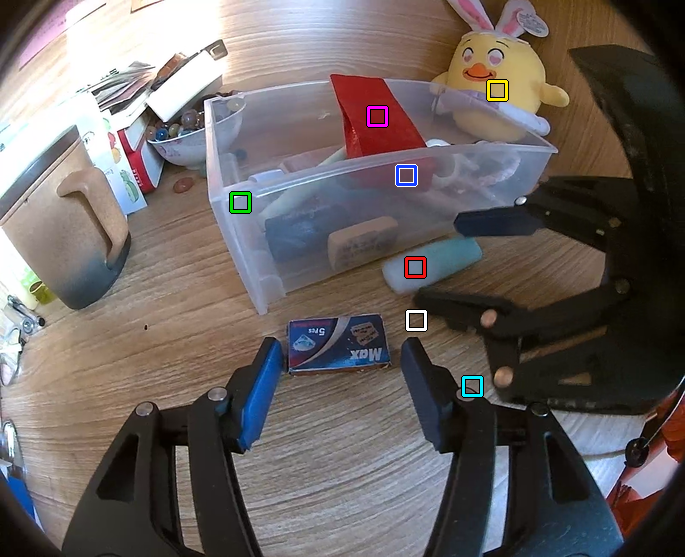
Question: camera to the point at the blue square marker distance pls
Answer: ~4.3 in

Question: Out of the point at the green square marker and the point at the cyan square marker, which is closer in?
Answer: the point at the green square marker

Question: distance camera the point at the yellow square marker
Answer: ~8.6 in

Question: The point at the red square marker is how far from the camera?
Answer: ~5.8 in

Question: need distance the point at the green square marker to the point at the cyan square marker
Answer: ~5.3 in

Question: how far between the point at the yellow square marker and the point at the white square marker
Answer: ~11.9 in

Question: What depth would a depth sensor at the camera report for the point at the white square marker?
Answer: ~5.5 in

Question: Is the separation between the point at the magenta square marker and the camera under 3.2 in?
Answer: no

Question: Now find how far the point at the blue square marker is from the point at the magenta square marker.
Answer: ~3.7 in

